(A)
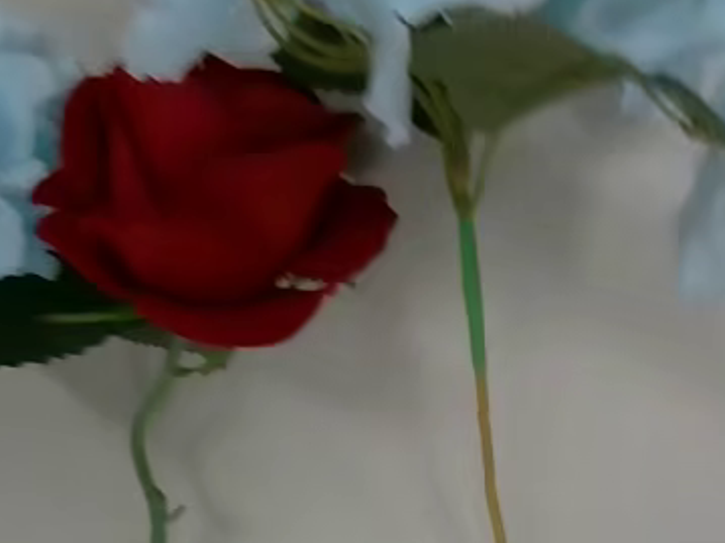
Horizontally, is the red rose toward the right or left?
Left

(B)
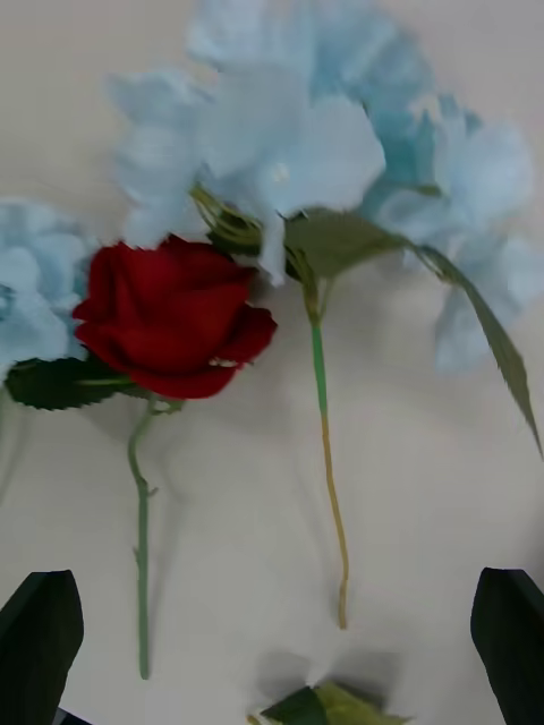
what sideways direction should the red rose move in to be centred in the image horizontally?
Right

